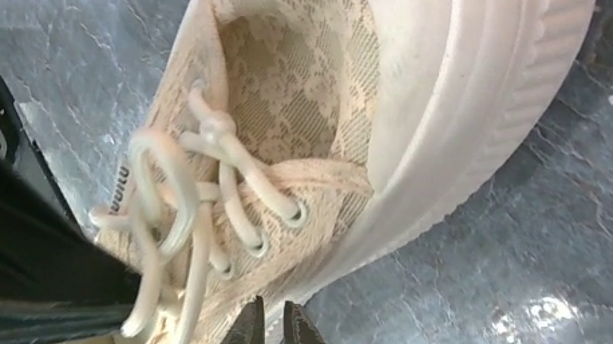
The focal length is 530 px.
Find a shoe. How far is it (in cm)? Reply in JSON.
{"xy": [362, 66], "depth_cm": 11.3}
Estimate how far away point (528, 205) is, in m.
0.145
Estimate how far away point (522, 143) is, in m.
0.142
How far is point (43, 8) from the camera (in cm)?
30.7
